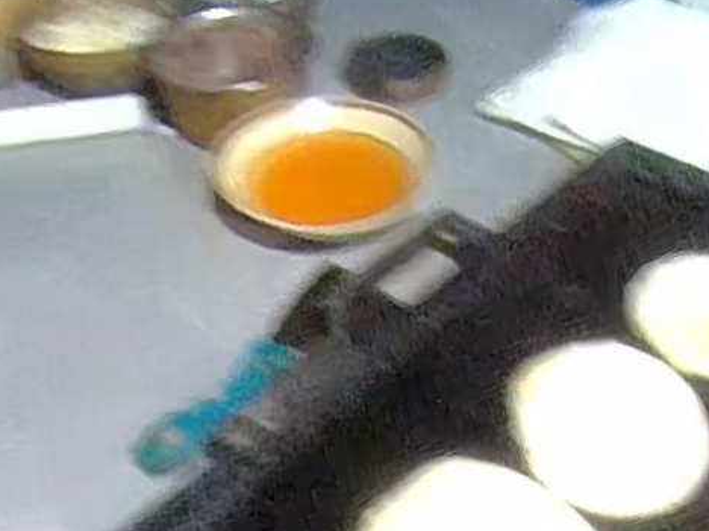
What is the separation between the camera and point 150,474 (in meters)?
0.471

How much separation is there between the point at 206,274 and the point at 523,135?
0.291m

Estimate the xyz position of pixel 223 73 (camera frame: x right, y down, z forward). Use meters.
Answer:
(-0.117, -0.172, 0.754)

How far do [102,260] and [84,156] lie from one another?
0.112 meters

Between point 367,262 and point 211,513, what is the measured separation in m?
0.220

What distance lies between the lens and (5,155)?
695mm

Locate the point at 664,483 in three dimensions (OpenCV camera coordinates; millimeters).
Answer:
(174, 122, 473)

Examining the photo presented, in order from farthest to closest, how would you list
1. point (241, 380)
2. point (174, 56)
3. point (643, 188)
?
point (174, 56), point (643, 188), point (241, 380)

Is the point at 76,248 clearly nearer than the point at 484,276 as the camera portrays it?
No

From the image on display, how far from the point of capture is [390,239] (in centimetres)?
59.5

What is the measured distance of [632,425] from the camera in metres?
0.485

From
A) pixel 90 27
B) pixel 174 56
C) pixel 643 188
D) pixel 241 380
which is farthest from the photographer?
pixel 90 27

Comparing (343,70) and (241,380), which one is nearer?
(241,380)

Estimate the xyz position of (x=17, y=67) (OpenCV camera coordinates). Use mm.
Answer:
(-294, -173, 742)

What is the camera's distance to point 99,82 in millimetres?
726

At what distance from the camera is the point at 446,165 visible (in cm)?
66.9

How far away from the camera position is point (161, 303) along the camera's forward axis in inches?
23.64

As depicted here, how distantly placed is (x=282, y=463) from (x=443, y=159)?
315 mm

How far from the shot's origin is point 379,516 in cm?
42.5

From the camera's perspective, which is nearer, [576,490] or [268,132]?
[576,490]

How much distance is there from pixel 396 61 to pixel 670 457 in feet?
1.430

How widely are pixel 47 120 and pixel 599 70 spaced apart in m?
0.512

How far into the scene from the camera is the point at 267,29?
0.755 metres
